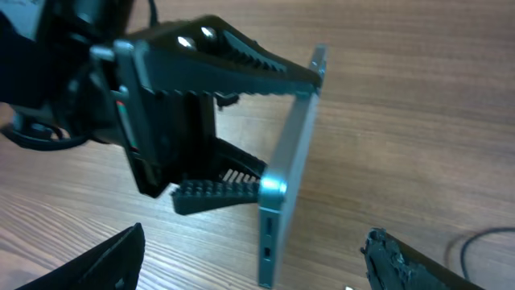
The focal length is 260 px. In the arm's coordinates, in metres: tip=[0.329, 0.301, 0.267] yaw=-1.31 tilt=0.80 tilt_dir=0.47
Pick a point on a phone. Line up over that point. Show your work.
Phone: pixel (281, 161)
Where the gripper would land: (254, 240)
Offset right in the image ≈ 0.011 m
Offset up in the image ≈ 0.026 m
Image right, in the arm's axes = (cos(yaw), sin(yaw)) = (cos(-1.31), sin(-1.31)) = (0.258, -0.966)
Image up, in the arm's axes = (-sin(yaw), cos(yaw)) = (0.966, 0.258)
Move = offset right * image right + offset up * image up = 0.011 * (0.258, -0.966) + 0.026 * (0.966, 0.258) = (0.028, -0.004) m
Goal = tip + move = (0.329, 0.301) + (0.028, -0.004) = (0.357, 0.297) m
Length of the move = sqrt(0.028^2 + (-0.004)^2) = 0.028 m
Lined up to begin with (within 0.02 m)? 0.028 >= 0.02, so no
